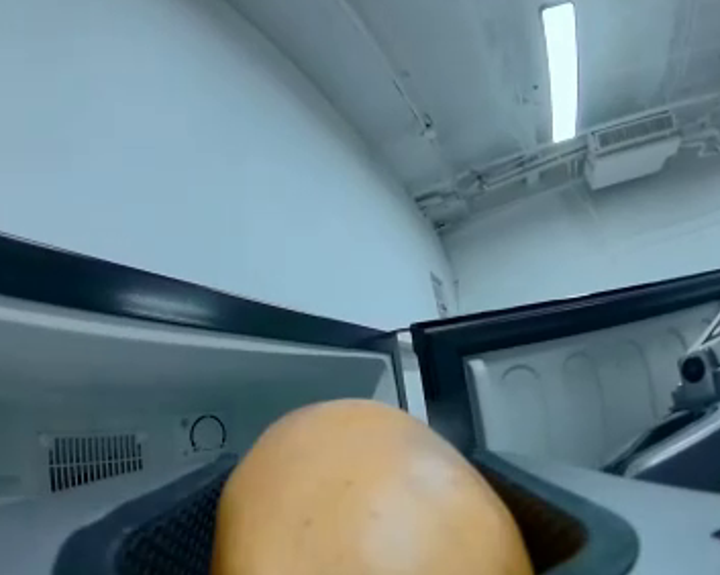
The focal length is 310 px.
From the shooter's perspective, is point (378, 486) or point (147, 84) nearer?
point (378, 486)

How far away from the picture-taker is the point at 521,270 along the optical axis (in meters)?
3.120

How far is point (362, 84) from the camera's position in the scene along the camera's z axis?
6.438ft

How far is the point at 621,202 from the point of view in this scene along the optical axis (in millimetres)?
2636

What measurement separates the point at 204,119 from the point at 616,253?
3.549 metres

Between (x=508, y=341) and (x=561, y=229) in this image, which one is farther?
(x=561, y=229)

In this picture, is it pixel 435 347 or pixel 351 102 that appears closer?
pixel 435 347

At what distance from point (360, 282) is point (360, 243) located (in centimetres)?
26.1

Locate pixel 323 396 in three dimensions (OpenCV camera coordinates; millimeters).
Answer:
(-37, 112, 303)

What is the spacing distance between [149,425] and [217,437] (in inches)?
3.25

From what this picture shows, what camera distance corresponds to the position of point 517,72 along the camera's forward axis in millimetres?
2019

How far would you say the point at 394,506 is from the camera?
0.064 meters

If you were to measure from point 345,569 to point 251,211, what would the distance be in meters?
1.174

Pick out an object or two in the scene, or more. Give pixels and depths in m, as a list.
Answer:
- long strip light (559, 72): 1.523 m

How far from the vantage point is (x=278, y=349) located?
16.7 cm

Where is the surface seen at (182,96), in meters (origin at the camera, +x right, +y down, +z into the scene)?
(-0.626, -0.690, 0.917)

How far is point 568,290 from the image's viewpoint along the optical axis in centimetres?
282.2

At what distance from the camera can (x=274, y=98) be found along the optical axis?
143.2 cm
